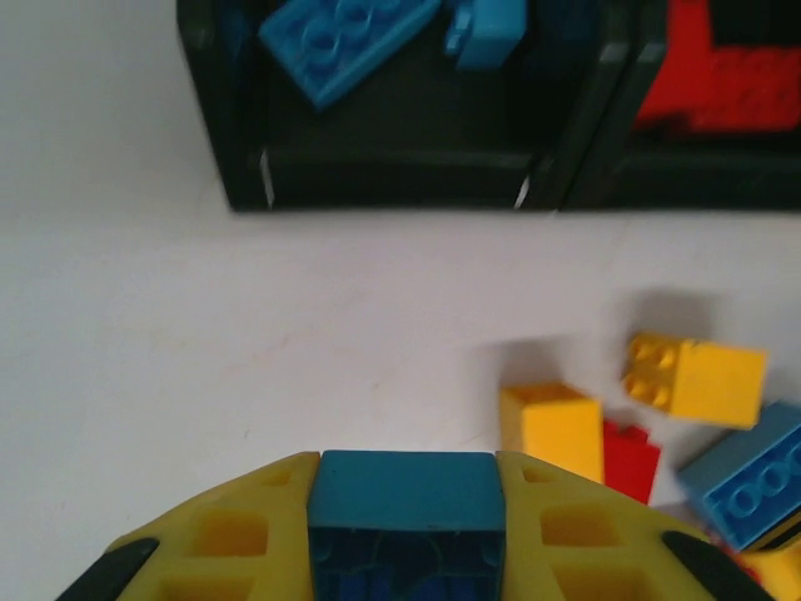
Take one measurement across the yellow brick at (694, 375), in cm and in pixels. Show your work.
Physical size ≈ 3.1 cm
Endpoints: (687, 417), (700, 341)
Apparent size = √((700 − 687)² + (417 − 341)²) = 77 px
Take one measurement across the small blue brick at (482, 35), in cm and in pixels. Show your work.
Physical size ≈ 2.8 cm
Endpoints: (447, 35), (523, 35)
Apparent size = 523 − 447 = 76 px
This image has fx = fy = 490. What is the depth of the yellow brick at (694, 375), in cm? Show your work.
Distance from the camera = focal length × physical size / apparent size = 490 × 3.1 / 77 = 19.7 cm
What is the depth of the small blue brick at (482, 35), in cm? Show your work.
Distance from the camera = focal length × physical size / apparent size = 490 × 2.8 / 76 = 18.1 cm
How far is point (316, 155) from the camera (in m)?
0.161
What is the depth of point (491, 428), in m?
0.219
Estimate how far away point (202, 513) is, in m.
0.070
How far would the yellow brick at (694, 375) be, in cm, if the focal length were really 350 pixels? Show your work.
Distance from the camera = focal length × physical size / apparent size = 350 × 3.1 / 77 = 14.1 cm
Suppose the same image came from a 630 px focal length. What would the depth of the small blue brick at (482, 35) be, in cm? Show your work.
Distance from the camera = focal length × physical size / apparent size = 630 × 2.8 / 76 = 23.2 cm
